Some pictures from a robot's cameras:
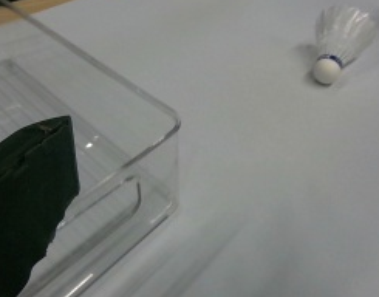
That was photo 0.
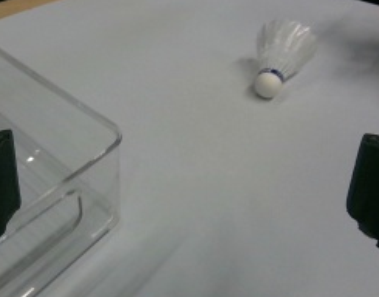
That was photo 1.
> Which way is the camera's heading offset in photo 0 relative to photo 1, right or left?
left
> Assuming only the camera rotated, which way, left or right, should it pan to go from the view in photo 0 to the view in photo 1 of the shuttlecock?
right
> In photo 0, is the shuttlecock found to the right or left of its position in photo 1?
right
